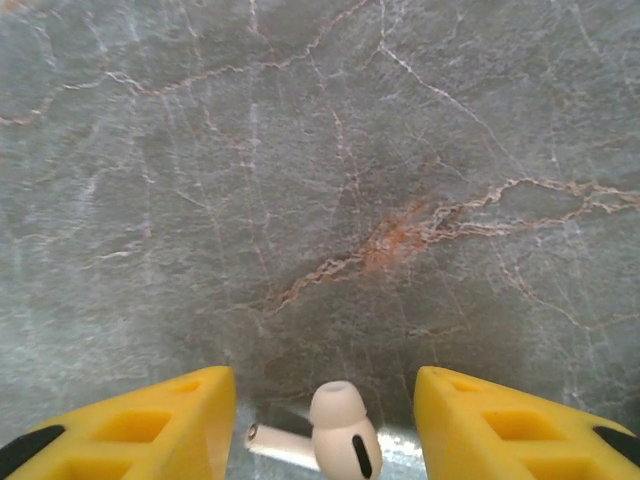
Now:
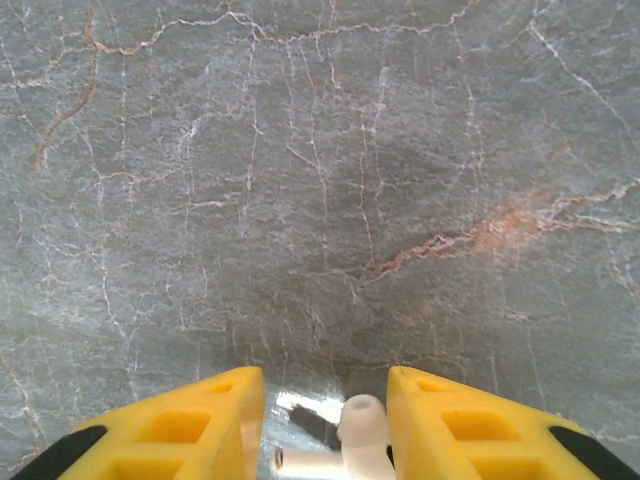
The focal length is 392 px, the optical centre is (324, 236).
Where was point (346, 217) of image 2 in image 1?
[240, 252]
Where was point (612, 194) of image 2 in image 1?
[488, 198]
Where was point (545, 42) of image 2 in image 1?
[397, 59]
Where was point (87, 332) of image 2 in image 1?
[22, 392]
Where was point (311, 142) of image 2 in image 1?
[198, 184]
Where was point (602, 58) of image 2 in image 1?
[453, 67]
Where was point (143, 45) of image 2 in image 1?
[37, 113]
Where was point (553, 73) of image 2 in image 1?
[410, 88]
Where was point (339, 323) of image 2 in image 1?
[250, 357]
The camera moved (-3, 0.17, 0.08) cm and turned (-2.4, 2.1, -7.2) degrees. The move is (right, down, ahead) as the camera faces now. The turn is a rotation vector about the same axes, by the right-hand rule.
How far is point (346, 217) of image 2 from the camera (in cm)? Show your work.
Match in image 1: (240, 252)
Lens distortion: small
Without the rotation = (240, 252) rotated by (2.4, -2.1, 7.2) degrees = (225, 224)
Disparity in x = 225 − 346 = -121 px
Pixels from centre = 225 − 324 = -99 px
Depth = (focal length × move right − pixels from centre × move ahead) ÷ disparity = (392 × (-3) − (-99) × 0.08) ÷ (-121) = (-1176 − (-7.92)) ÷ (-121) = -1168.08 ÷ (-121) = 9.7 cm
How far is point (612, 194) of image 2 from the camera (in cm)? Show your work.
Match in image 1: (488, 198)
Lens distortion: small
Without the rotation = (488, 198) rotated by (2.4, -2.1, 7.2) degrees = (476, 202)
Disparity in x = 476 − 612 = -136 px
Pixels from centre = 476 − 324 = 152 px
Depth = (focal length × move right − pixels from centre × move ahead) ÷ disparity = (392 × (-3) − 152 × 0.08) ÷ (-136) = (-1176 − 12.16) ÷ (-136) = -1188.16 ÷ (-136) = 8.7 cm
